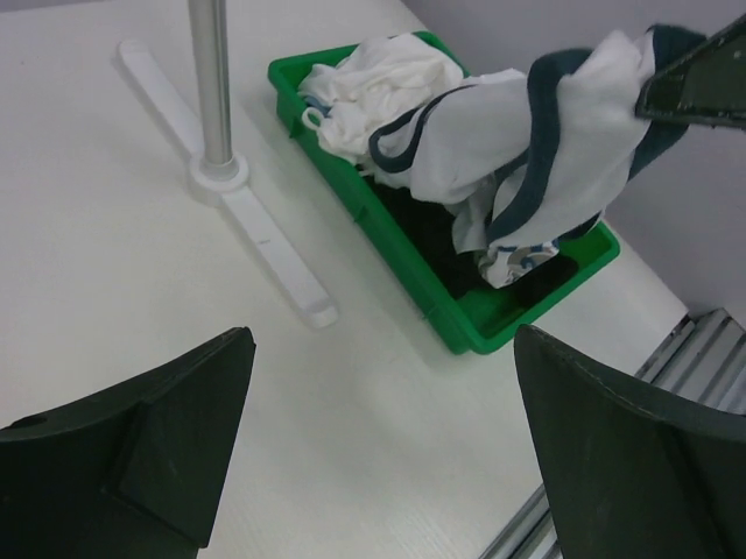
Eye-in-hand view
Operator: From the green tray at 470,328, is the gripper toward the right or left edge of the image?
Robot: left
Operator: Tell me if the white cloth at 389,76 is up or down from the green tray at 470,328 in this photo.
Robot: up
